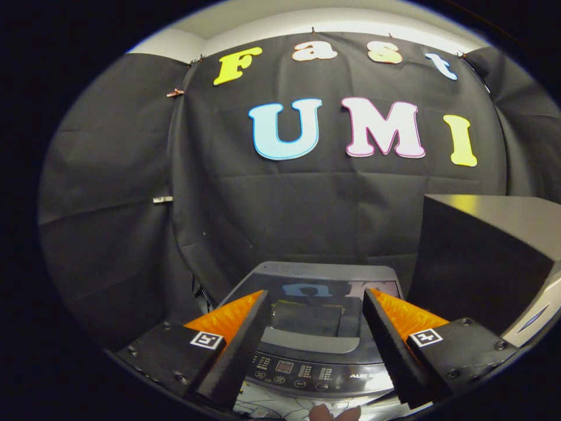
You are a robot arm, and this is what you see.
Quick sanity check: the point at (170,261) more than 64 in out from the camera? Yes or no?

no

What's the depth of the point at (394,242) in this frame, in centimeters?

68.5 cm

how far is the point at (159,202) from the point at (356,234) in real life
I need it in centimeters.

94.2 cm

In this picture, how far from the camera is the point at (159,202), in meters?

0.823 m

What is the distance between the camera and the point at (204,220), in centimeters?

91.0 cm

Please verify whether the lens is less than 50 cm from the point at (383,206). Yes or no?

no

